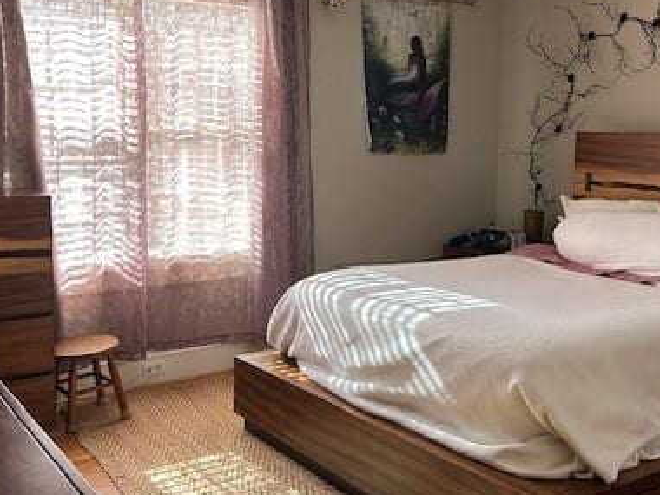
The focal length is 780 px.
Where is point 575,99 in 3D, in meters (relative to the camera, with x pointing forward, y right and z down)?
(4.72, 1.50, -0.90)

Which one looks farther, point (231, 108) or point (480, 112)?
point (480, 112)

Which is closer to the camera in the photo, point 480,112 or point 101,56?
point 101,56

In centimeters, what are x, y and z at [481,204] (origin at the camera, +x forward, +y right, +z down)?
(528, 103, -30)

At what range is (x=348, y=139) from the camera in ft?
15.2

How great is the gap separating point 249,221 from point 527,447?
7.77 feet

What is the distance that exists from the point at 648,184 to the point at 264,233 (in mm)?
2070

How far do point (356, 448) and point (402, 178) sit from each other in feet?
7.85

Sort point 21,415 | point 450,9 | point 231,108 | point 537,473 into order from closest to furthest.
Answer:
point 21,415
point 537,473
point 231,108
point 450,9

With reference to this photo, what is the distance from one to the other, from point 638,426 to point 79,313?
2.63 metres

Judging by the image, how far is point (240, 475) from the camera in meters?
3.13

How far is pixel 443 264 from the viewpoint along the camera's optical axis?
3659 mm

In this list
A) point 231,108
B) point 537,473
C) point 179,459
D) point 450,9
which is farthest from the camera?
point 450,9

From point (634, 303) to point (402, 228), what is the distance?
2.16 meters

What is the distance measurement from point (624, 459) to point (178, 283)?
251 cm

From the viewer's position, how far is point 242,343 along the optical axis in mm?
4420

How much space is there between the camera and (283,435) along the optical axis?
10.7ft

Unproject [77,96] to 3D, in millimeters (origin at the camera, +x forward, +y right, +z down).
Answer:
(3709, -1199, -719)

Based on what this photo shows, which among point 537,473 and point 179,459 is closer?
point 537,473

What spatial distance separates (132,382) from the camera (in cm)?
410

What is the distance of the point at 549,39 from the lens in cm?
486

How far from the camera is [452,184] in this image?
16.8ft

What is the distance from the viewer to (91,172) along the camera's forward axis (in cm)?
379
